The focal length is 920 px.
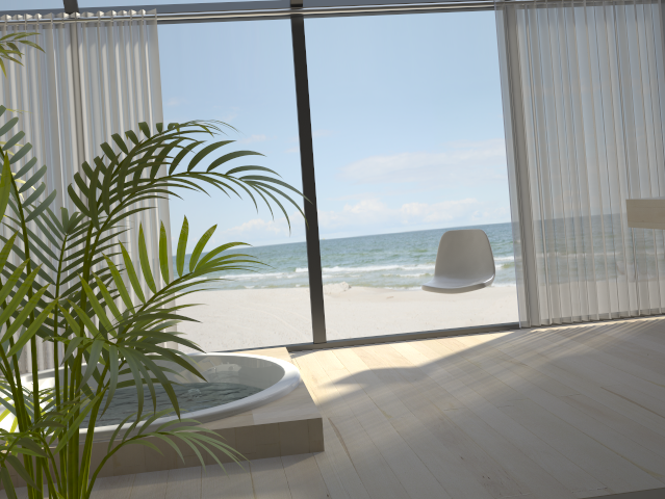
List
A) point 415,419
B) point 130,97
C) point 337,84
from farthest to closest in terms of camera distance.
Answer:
point 337,84, point 130,97, point 415,419

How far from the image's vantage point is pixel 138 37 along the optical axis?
5.39 meters

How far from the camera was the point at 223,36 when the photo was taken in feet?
51.2

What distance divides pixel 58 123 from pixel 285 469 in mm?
2847

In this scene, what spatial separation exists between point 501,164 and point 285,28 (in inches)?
174

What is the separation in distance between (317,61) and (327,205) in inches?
98.7

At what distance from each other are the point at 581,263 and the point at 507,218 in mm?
10218

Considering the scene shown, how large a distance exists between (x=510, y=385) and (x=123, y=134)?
2.65m

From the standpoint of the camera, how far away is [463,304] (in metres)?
16.1

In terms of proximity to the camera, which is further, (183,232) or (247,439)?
(247,439)

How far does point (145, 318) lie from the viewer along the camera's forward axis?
1745 mm

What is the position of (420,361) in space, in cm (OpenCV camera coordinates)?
(48, 60, 509)

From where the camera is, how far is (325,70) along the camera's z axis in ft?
52.0

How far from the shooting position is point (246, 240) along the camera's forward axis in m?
15.9

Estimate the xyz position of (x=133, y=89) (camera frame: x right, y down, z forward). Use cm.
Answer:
(-117, -94, 539)

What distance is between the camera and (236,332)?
52.2 feet

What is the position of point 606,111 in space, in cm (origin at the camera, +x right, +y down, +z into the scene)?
(175, -88, 578)

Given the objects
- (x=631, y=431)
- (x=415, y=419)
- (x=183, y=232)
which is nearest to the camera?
(x=183, y=232)

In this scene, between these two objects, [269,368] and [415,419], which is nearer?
[415,419]

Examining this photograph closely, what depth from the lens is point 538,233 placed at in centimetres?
574

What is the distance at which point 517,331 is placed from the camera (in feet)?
19.1

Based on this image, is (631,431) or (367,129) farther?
(367,129)

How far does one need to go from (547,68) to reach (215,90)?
34.8 ft
